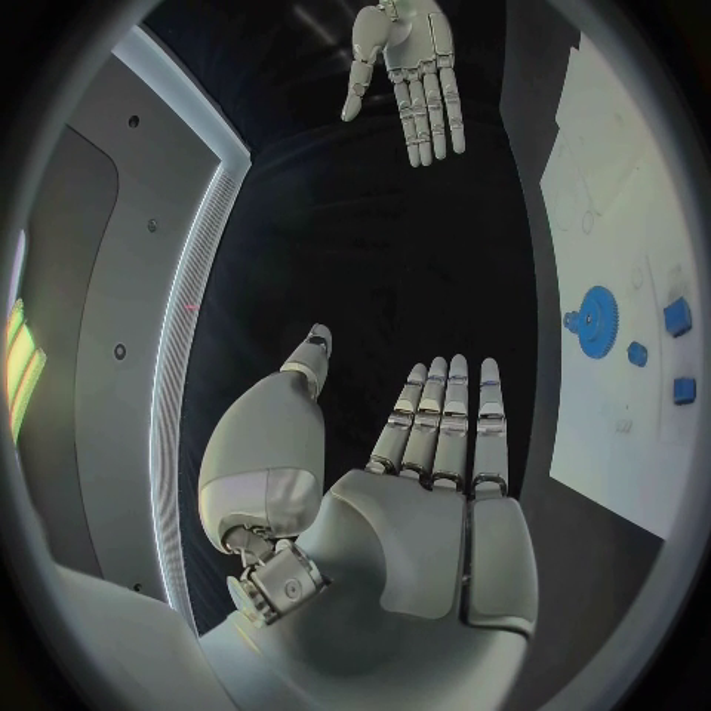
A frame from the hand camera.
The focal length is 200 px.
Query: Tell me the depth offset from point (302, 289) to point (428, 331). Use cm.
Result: -22.9 cm.
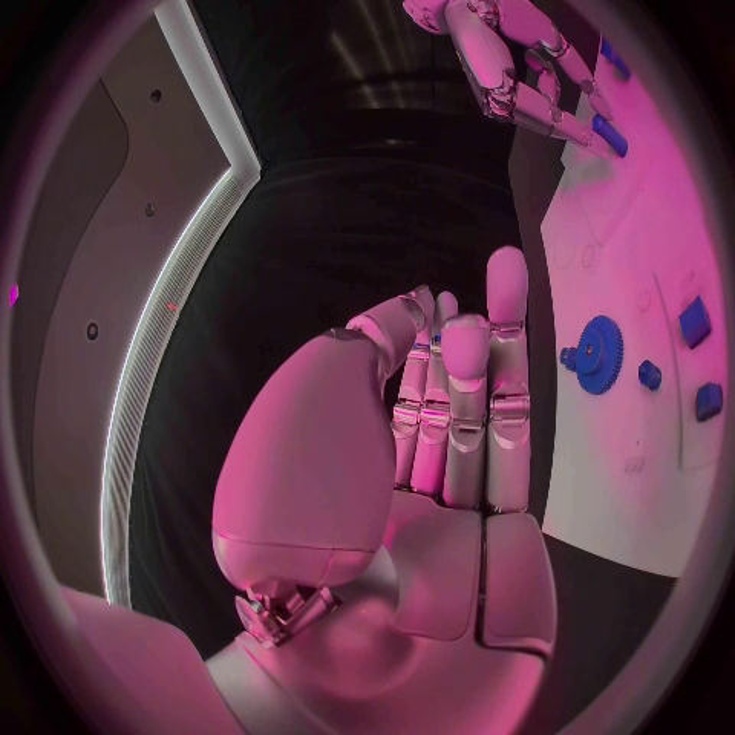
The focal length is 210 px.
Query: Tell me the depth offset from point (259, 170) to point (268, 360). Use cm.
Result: -38.6 cm.
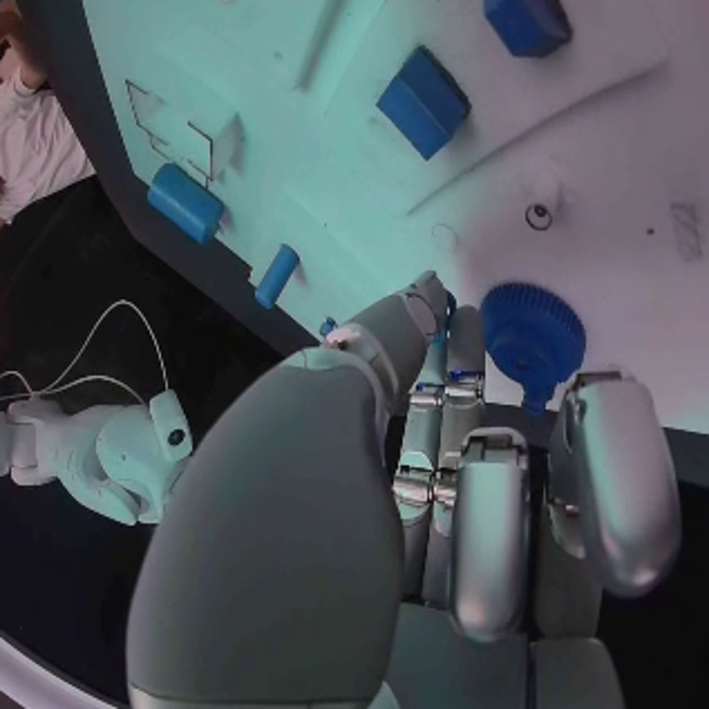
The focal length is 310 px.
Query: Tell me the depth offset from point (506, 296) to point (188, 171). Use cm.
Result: 8.0 cm.
